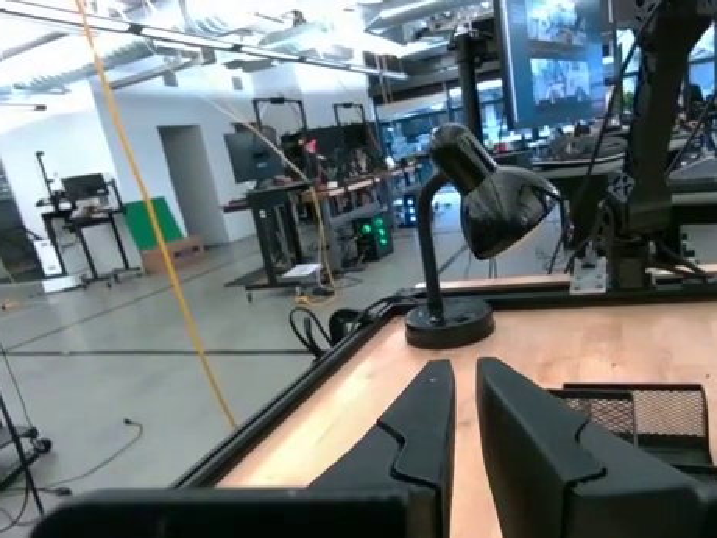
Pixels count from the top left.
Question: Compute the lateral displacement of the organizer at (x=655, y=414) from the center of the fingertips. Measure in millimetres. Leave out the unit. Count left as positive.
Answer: -180

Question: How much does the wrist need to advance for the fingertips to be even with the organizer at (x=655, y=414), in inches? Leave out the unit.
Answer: 9.5

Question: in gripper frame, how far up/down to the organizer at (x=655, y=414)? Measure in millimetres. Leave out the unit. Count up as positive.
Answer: -174

